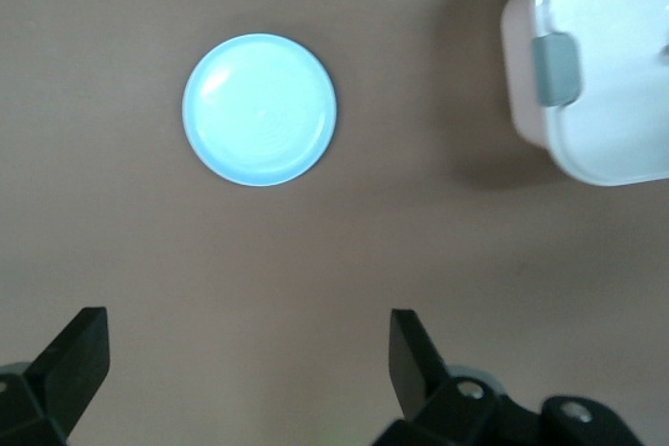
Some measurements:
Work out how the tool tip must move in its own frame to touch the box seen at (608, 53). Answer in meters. The TCP reaches the box seen at (608, 53) after a tool-frame translation of 0.309 m right, 0.131 m up and 0.278 m forward.
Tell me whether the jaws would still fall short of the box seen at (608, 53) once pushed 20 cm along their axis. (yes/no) Yes
